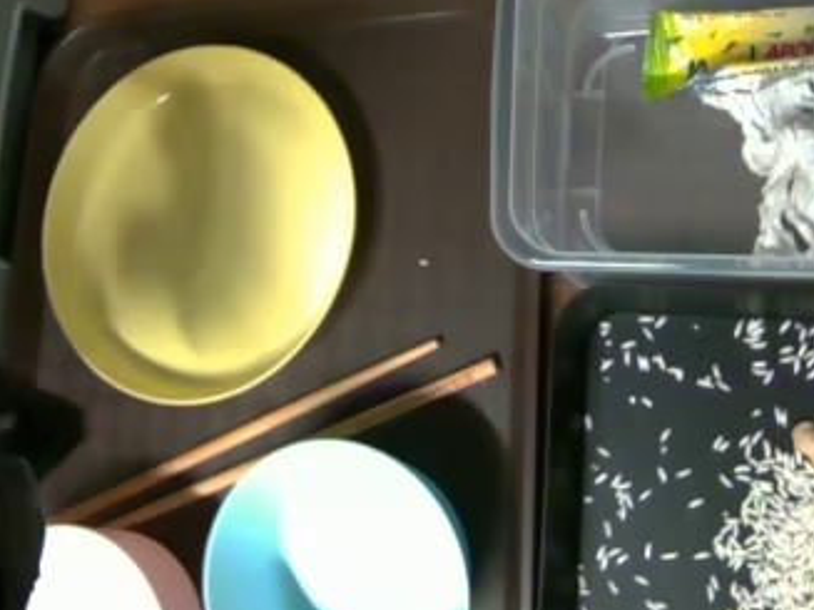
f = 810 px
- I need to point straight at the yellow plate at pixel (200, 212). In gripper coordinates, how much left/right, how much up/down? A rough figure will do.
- Shift 124 millimeters to the left and 97 millimeters down.
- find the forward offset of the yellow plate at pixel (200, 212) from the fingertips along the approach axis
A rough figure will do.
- 325 millimeters along the approach axis.
